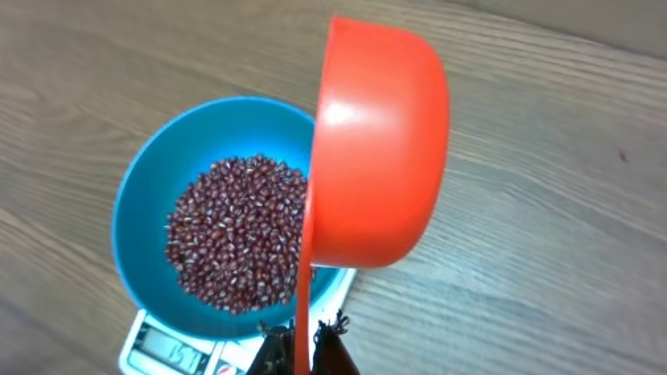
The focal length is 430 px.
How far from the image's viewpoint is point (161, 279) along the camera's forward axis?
0.998 feet

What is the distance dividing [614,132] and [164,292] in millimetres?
386

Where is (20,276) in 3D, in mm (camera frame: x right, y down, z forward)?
(-297, 85, 389)

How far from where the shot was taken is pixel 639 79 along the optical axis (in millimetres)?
387

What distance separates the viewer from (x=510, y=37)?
16.27 inches

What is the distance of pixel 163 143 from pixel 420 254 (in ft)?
0.72

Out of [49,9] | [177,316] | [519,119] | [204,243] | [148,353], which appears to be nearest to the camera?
[177,316]

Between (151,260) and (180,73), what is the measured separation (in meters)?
0.22

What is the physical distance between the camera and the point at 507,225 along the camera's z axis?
1.176 feet

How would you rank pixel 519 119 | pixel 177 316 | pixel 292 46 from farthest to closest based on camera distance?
pixel 292 46, pixel 519 119, pixel 177 316

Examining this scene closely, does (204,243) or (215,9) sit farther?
(215,9)

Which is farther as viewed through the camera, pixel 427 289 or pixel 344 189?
pixel 427 289

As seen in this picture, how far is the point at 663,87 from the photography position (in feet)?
1.25

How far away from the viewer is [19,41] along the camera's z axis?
48.2 centimetres

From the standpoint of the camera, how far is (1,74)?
0.47m

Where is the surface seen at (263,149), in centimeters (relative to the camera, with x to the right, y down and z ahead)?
(-5.7, -3.0, 34.6)

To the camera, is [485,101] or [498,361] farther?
[485,101]

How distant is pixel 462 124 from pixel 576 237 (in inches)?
5.14

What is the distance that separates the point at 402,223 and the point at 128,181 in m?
0.25

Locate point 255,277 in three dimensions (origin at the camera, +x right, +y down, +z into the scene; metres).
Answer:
(-0.057, 0.067, 0.312)

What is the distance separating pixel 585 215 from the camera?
355mm

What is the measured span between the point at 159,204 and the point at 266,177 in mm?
84

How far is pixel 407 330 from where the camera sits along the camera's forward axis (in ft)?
1.12
